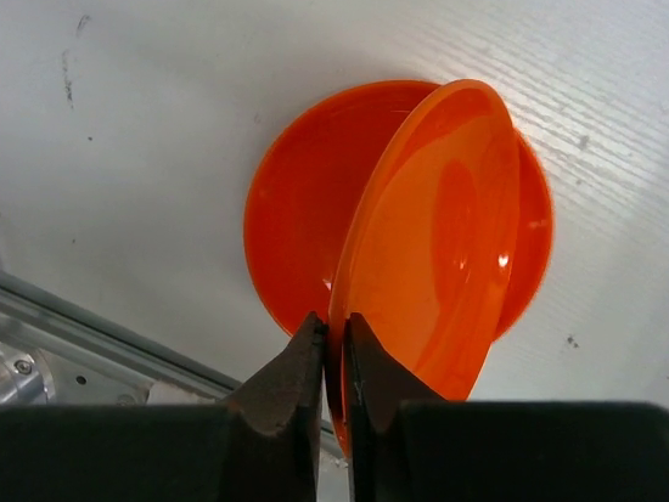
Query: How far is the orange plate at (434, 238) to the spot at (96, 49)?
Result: Close to 0.182 metres.
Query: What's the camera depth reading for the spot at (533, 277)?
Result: About 0.227 metres from the camera.
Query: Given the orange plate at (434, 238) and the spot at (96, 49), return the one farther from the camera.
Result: The more distant is the spot at (96, 49).
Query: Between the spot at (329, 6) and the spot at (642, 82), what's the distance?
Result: roughly 0.148 metres
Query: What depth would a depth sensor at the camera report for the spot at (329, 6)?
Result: About 0.213 metres from the camera.
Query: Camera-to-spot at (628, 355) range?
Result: Its depth is about 0.262 metres.
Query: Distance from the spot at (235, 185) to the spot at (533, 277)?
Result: About 0.153 metres, straight-line.
